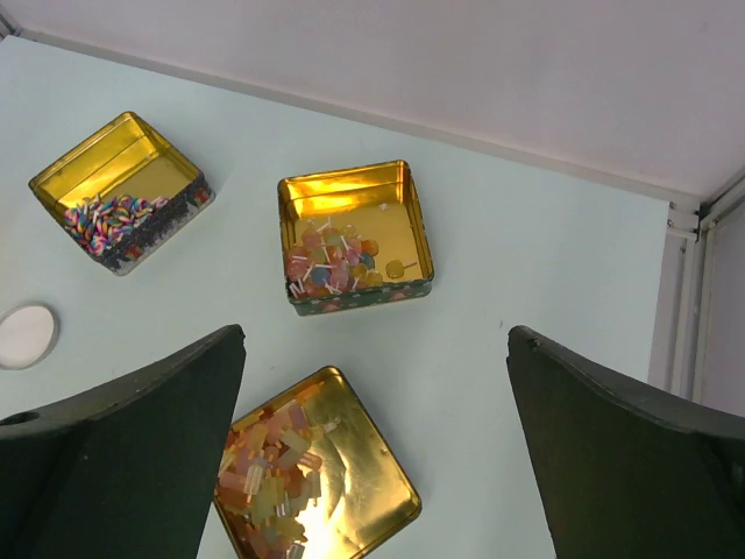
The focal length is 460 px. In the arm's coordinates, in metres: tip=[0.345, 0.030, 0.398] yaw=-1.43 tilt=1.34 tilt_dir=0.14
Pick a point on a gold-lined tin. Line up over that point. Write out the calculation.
Gold-lined tin: pixel (368, 501)
Going straight down, the gripper lands at: (386, 448)
Offset right in the image ~ -0.020 m
Offset up in the image ~ -0.048 m
Image right, in the arm's axes = (cos(yaw), sin(yaw)) = (cos(-1.43), sin(-1.43)) = (0.140, -0.990)
Image up, in the arm's axes = (-sin(yaw), cos(yaw)) = (0.990, 0.140)
Move = offset right * image right + offset up * image up = -0.020 * (0.140, -0.990) + (-0.048) * (0.990, 0.140) = (-0.050, 0.013) m
Goal = tip + move = (0.345, 0.030) + (-0.050, 0.013) = (0.295, 0.043) m
Length of the move = sqrt((-0.050)**2 + 0.013**2) = 0.052 m
Lined up before moving (within 0.02 m)? 0.052 >= 0.02, so no
